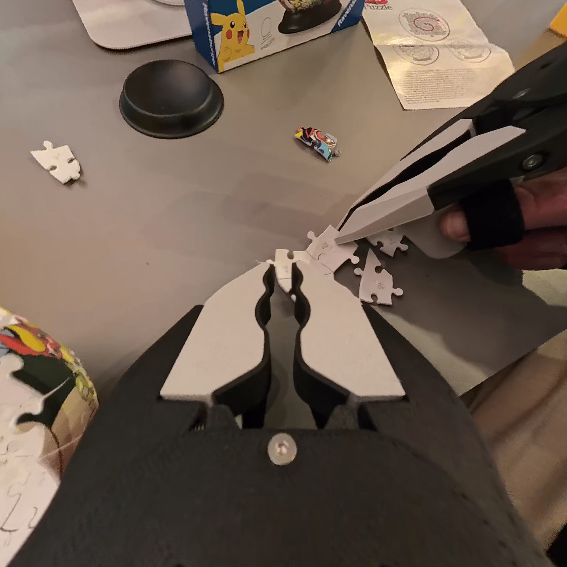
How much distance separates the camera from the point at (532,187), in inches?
4.5 inches
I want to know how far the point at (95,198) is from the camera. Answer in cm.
18.1 centimetres
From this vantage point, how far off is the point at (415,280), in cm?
17.8 centimetres
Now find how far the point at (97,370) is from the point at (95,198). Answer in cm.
12.7 centimetres
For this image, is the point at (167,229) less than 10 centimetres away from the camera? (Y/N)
N
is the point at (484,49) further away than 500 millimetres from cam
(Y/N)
N
